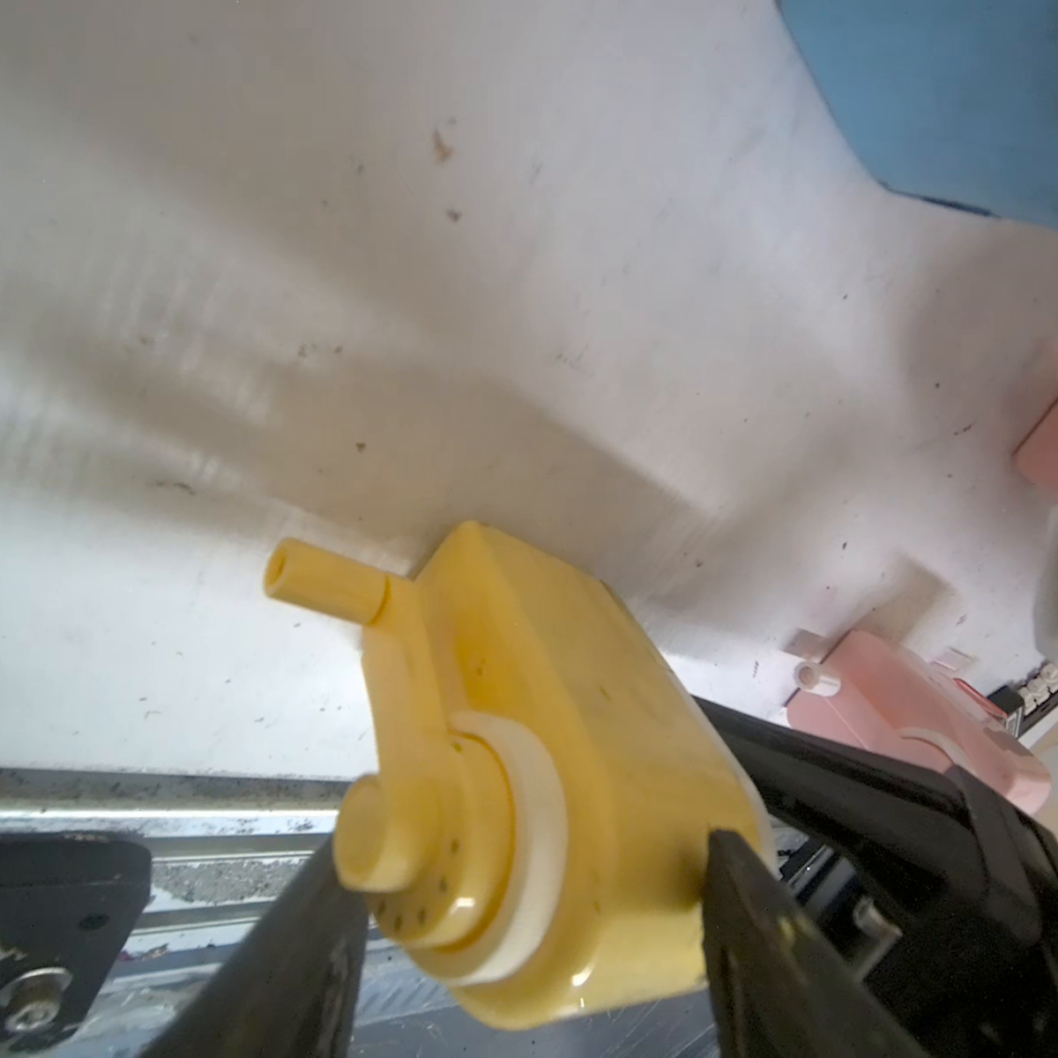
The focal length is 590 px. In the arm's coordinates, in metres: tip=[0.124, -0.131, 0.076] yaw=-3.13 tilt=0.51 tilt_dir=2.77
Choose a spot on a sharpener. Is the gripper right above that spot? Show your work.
Sharpener: at (553, 731)
Going straight down, the gripper lands at: (536, 862)
Error right in the picture ≈ 0.006 m
Error up in the picture ≈ 0.021 m
Picture right, in the arm's axes = (cos(yaw), sin(yaw)) = (cos(-3.13), sin(-3.13)) = (-1.000, -0.012)
Picture up, in the arm's axes = (-sin(yaw), cos(yaw)) = (0.012, -1.000)
Move = error right × picture right + error up × picture up = 0.006 × (-1.000, -0.012) + 0.021 × (0.012, -1.000) = (-0.006, -0.021) m
Goal = tip + move = (0.124, -0.131) + (-0.006, -0.021) = (0.118, -0.152) m
Distance to move = √((-0.006)² + (-0.021)²) = 0.022 m
Lined up (within 0.02 m)? 0.022 ≥ 0.02, so no
